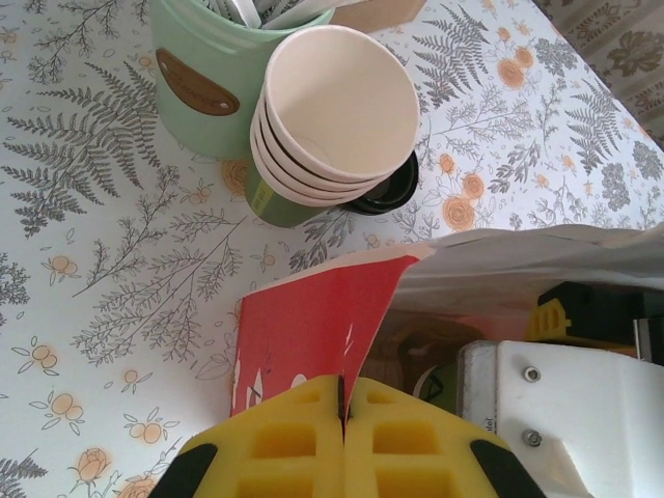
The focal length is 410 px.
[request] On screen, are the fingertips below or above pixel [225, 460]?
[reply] Above.
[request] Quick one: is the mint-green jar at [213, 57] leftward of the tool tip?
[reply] Yes.
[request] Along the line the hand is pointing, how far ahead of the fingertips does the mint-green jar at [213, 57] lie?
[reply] Approx. 178 mm.
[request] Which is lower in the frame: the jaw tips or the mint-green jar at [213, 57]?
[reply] The jaw tips.
